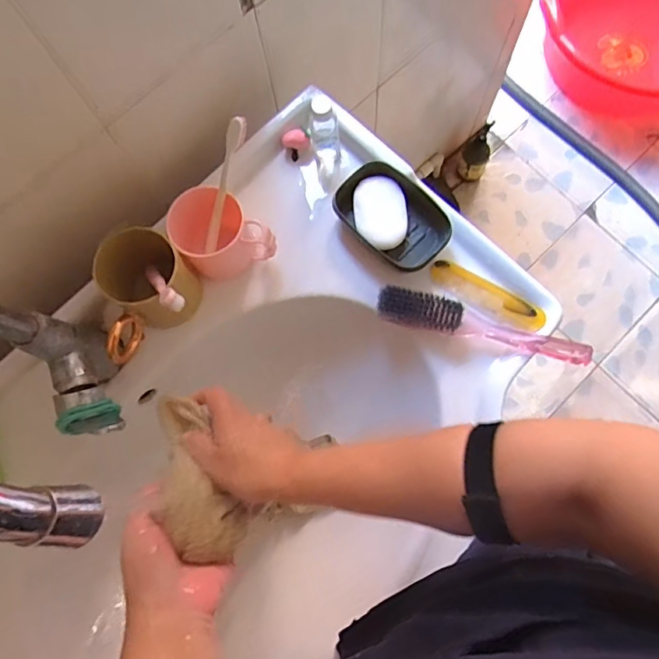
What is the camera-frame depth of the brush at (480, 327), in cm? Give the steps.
Opposite edges: (377, 300), (593, 349)
Physical span parallel to the image plane ≈ 23.9 cm
Apparent span = √((593 - 377)² + (349 - 300)²) = 221 px
Focal length ≈ 520 px
Depth = focal length × physical span / apparent span = 520 × 23.9 / 221 = 56.2 cm
